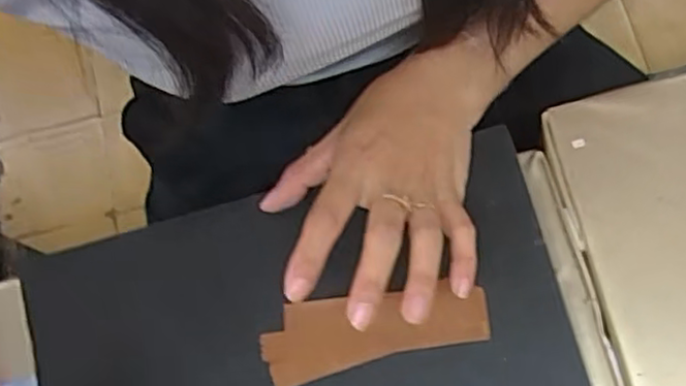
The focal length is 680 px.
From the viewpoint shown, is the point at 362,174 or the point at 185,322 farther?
the point at 185,322

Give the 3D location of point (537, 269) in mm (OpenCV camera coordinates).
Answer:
(114, 45, 387)

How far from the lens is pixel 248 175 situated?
521 mm

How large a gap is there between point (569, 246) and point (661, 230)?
0.058 metres

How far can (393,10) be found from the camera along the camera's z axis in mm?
333

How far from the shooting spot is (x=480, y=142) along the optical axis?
1.358 feet

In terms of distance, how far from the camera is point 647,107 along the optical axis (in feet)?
1.399

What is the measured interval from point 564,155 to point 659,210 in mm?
69

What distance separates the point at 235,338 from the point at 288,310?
0.114ft

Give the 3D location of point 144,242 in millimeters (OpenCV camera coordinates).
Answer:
(-114, 31, 435)

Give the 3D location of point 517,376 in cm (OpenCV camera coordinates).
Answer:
(9.7, 10.3, 36.6)

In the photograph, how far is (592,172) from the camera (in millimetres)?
417

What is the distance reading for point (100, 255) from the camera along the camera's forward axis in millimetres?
434

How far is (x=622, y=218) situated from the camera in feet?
1.323

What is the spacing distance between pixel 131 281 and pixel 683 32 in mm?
1241

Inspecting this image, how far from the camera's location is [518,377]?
14.40 inches

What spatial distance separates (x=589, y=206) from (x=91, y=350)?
0.307 metres

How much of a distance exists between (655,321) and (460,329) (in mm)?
117

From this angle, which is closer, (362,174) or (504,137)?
(362,174)

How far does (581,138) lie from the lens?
42.5 centimetres
